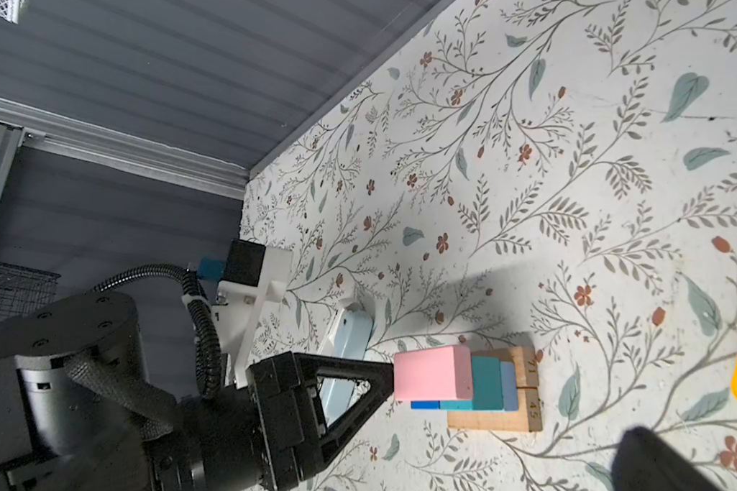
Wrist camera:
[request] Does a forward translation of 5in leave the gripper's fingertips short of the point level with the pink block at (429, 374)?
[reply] yes
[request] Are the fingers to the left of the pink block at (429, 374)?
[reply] yes
